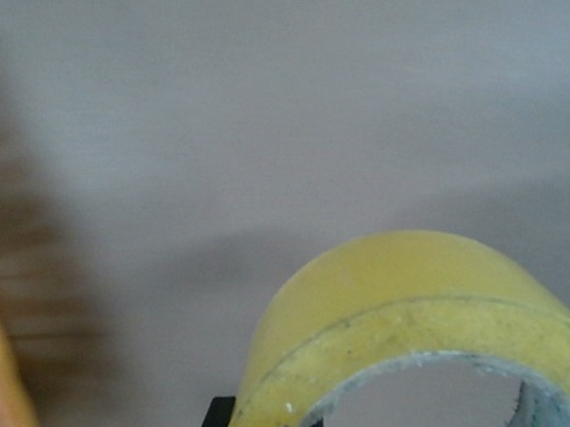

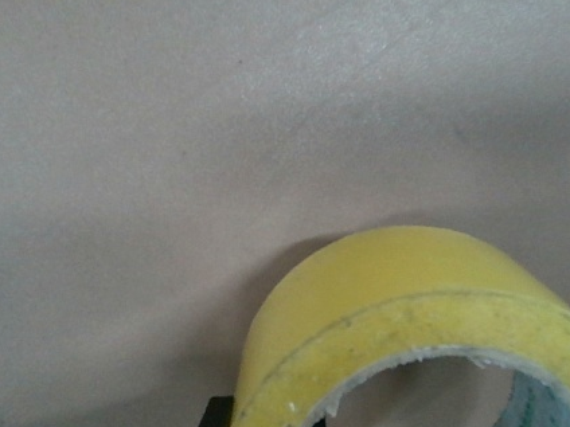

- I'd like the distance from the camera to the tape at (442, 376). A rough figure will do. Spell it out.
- One hundred ninety-three millimetres
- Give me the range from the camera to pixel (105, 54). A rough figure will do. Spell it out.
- One hundred sixty-two millimetres
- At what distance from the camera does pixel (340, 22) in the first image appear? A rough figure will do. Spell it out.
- Two hundred eighty millimetres
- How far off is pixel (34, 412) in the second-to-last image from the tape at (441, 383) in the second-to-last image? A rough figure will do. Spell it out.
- Two hundred forty-nine millimetres
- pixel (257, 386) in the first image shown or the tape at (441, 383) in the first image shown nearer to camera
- Pixel (257, 386) in the first image shown
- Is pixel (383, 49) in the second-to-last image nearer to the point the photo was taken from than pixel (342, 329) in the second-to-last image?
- No
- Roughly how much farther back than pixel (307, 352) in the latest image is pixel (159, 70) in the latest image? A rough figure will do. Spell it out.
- Forty-four millimetres
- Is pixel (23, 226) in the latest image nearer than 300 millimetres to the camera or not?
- Yes
